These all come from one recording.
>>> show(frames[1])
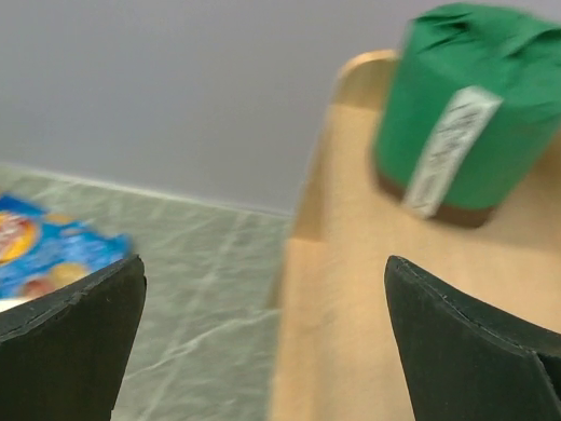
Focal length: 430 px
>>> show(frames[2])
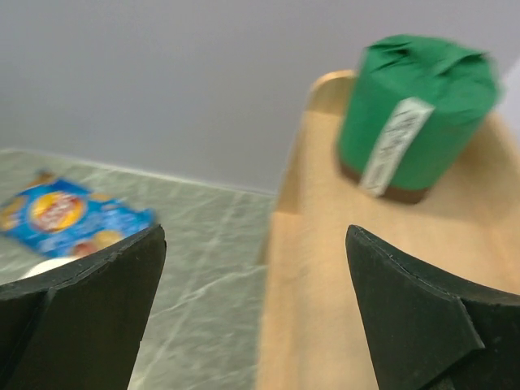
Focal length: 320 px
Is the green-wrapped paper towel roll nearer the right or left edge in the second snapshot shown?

Right.

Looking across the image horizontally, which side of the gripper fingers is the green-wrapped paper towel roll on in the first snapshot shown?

Right.

